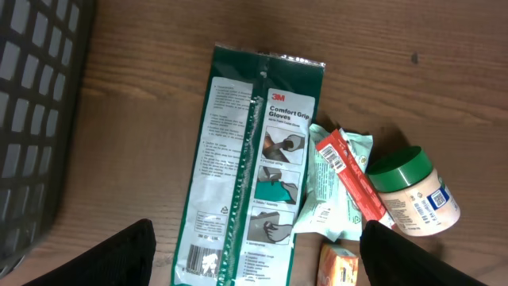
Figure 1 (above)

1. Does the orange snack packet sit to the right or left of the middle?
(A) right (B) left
A
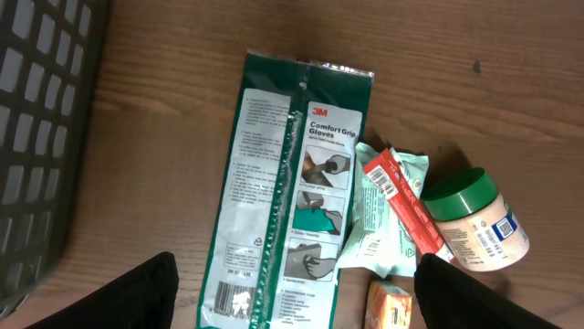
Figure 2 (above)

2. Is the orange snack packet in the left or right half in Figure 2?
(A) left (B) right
B
